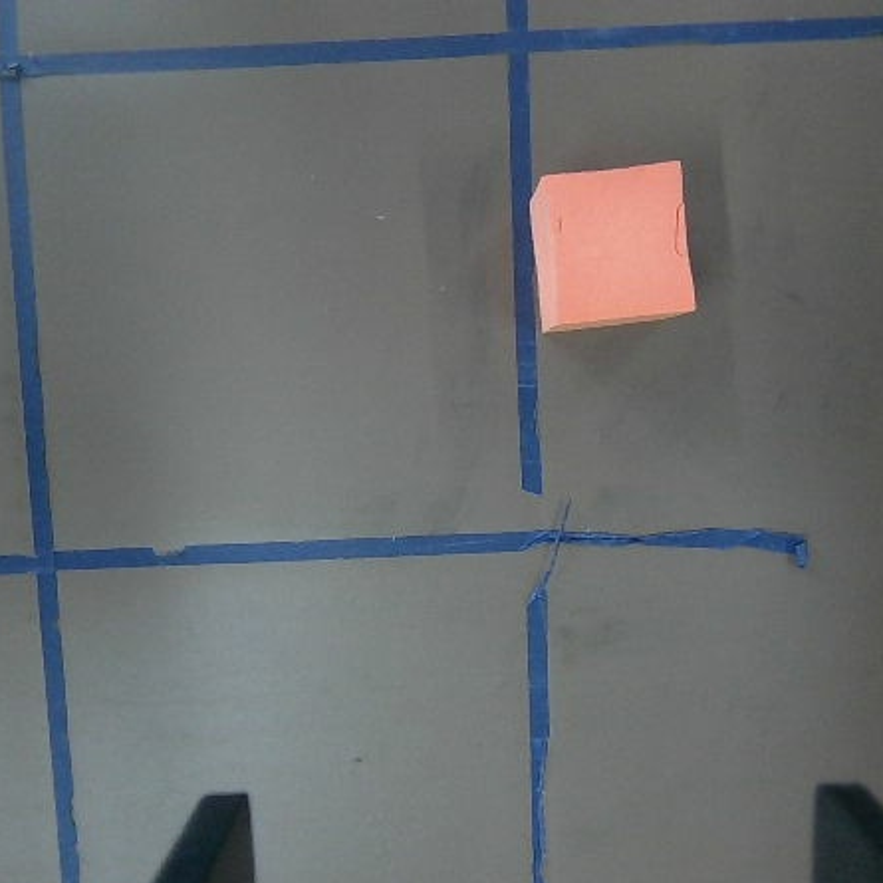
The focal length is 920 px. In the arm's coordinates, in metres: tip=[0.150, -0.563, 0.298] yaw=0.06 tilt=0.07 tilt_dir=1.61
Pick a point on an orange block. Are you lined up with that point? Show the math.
Orange block: pixel (610, 229)
Where the gripper would land: (488, 576)
Error right in the image: about 0.053 m
Error up in the image: about 0.155 m
Image right, in the arm's axes = (cos(yaw), sin(yaw)) = (cos(0.06), sin(0.06)) = (0.998, 0.060)
Image up, in the arm's axes = (-sin(yaw), cos(yaw)) = (-0.060, 0.998)
Move = error right * image right + error up * image up = 0.053 * (0.998, 0.060) + 0.155 * (-0.060, 0.998) = (0.044, 0.158) m
Goal = tip + move = (0.150, -0.563) + (0.044, 0.158) = (0.194, -0.405) m
Distance to move = sqrt(0.044^2 + 0.158^2) = 0.164 m
Lined up (within 0.02 m)? 0.164 >= 0.02, so no
